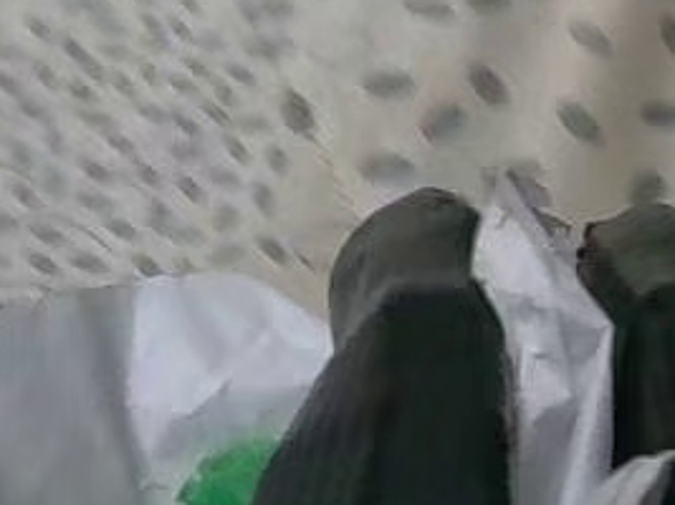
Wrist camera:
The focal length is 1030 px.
How far is the crumpled white wrapper seen at column 130, row 473 to point column 193, row 157? Give it in inches.
Answer:
2.1
So how far away from us is the crumpled white wrapper seen at column 130, row 473 in this picture? Give it in inches.
Answer:
5.1
Does the camera see point column 193, row 157 at a greater distance than point column 671, row 309?
Answer:
Yep
